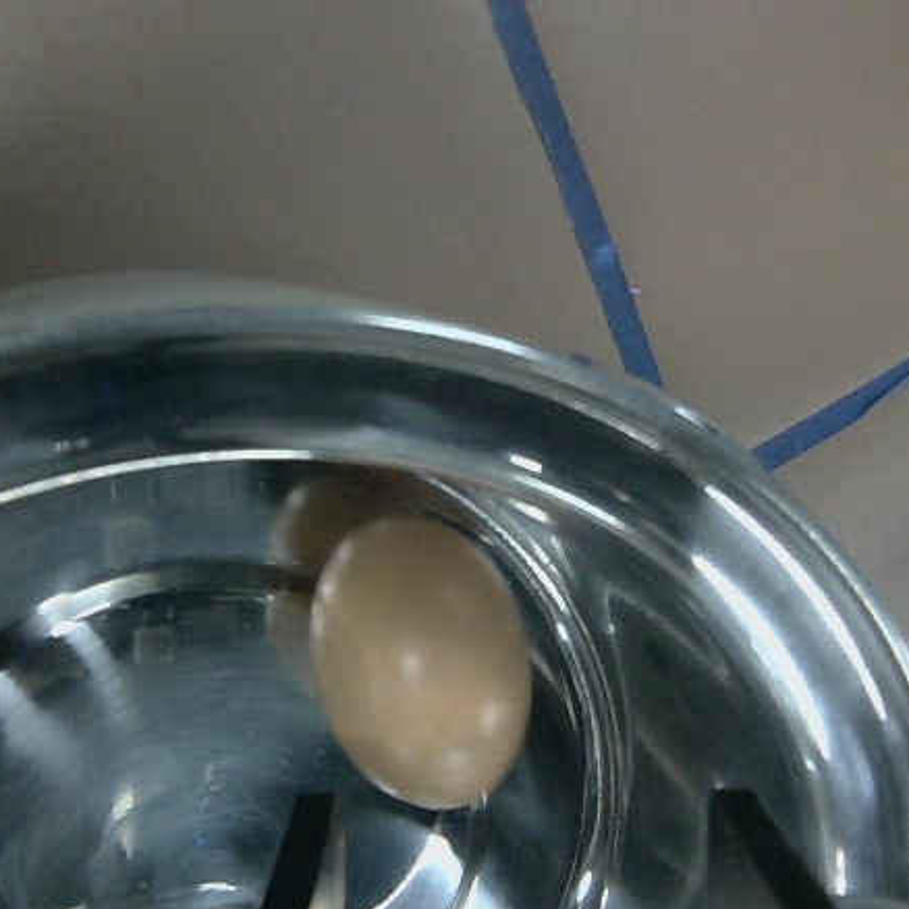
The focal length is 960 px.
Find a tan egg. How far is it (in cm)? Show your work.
Position in the image: (422, 654)
Edge pixels: (385, 520), (457, 806)
Apparent size = √((457 − 385)² + (806 − 520)²) = 295 px
Actual size ≈ 5.7 cm
Distance = focal length × actual size ÷ apparent size = 960 × 5.7 ÷ 295 = 18.5 cm
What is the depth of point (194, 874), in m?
0.226
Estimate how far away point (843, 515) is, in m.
0.307
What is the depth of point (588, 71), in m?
0.250
